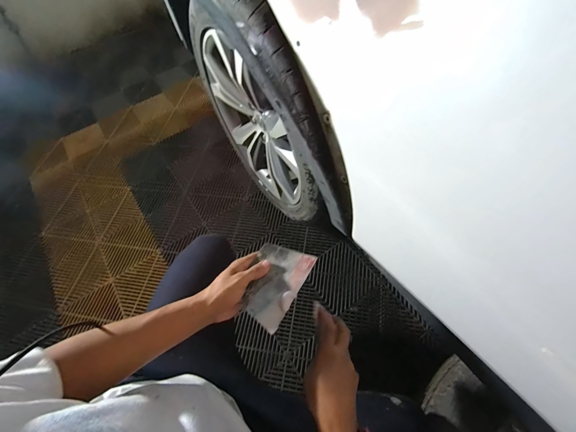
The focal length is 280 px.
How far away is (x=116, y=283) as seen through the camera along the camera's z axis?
105.4 centimetres

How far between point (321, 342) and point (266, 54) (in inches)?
21.31

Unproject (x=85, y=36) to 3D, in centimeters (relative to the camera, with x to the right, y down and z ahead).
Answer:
(-151.2, -134.0, 212.2)

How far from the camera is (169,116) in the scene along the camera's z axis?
1581mm

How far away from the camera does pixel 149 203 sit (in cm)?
124.8

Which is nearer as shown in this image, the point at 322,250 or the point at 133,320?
the point at 133,320

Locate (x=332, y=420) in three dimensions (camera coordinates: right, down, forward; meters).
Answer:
(0.064, 0.294, 0.407)

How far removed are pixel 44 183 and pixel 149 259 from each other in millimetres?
741

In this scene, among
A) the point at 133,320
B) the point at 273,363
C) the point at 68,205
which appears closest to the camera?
the point at 133,320

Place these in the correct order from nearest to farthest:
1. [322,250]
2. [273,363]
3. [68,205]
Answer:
[273,363]
[322,250]
[68,205]

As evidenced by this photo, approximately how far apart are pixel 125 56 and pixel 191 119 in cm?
75.4

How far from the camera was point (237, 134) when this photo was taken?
1.106 metres

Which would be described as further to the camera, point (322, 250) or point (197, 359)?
point (322, 250)

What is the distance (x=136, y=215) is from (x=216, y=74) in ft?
2.235

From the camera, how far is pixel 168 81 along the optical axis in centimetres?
187.3

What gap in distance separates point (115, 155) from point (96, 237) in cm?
46.1

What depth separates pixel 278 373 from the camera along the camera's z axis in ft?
2.816

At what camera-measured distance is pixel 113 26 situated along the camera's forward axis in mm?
2144

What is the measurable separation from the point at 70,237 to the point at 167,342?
1.056m

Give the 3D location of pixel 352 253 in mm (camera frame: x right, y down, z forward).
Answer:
(241, 138, 1056)

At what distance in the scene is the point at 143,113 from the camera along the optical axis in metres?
1.577

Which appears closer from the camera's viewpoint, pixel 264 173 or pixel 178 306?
pixel 178 306

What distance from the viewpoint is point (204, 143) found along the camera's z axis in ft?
4.591
